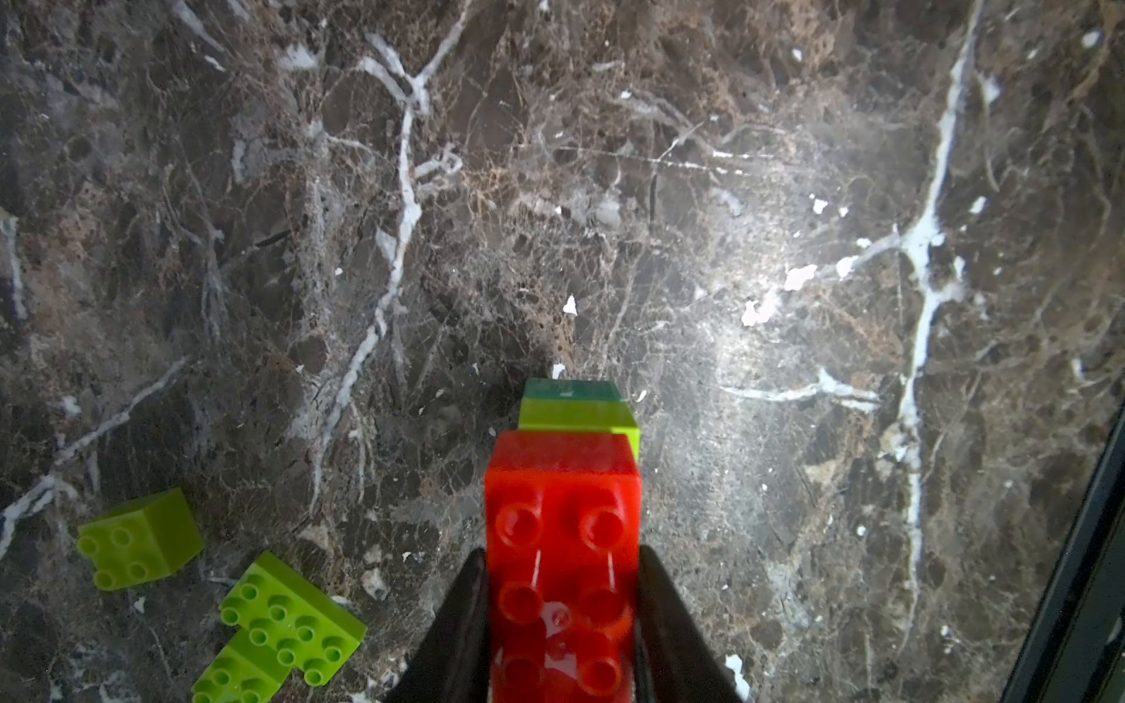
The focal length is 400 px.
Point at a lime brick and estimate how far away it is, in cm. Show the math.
Position in the image: (139, 539)
Opposite edges: (123, 505), (155, 580)
Apparent size = sqrt((155 - 123)^2 + (580 - 505)^2) = 82 px
True size ≈ 3.5 cm
Depth = focal length * true size / apparent size = 400 * 3.5 / 82 = 17.1 cm
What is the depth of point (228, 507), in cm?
19.3
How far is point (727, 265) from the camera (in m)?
0.171
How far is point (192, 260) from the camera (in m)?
0.173
